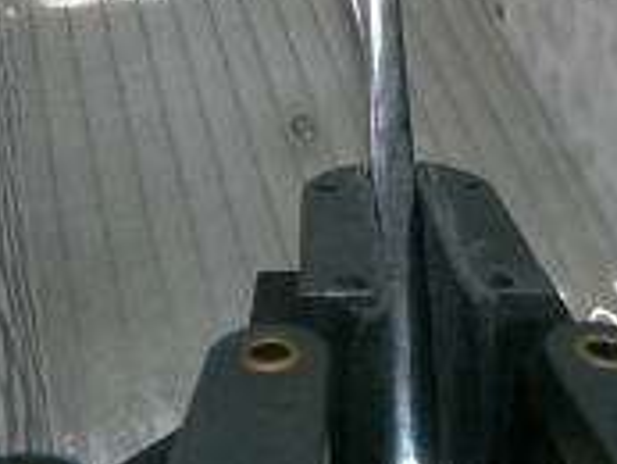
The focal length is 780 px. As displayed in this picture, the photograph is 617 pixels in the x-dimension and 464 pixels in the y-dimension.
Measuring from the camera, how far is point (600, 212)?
0.209 m

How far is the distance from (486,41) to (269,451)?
198 millimetres

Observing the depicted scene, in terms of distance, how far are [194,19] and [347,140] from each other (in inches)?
2.39

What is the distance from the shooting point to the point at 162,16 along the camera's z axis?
22.6 cm

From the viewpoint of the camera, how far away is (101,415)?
169 mm

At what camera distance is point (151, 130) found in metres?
0.206

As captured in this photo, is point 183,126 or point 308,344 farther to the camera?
point 183,126

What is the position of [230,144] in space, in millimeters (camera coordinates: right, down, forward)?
(-21, -24, 206)

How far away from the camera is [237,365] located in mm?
73

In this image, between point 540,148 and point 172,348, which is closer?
point 172,348

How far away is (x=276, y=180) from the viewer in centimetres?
20.2

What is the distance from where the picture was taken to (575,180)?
213 mm

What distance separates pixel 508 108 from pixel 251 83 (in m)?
0.075

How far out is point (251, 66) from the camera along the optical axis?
0.220m

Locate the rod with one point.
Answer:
[383,30]

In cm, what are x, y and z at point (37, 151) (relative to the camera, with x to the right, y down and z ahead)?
(-6.9, -2.1, 19.9)

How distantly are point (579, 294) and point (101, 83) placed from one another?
139 mm

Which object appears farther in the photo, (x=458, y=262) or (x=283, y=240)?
(x=283, y=240)
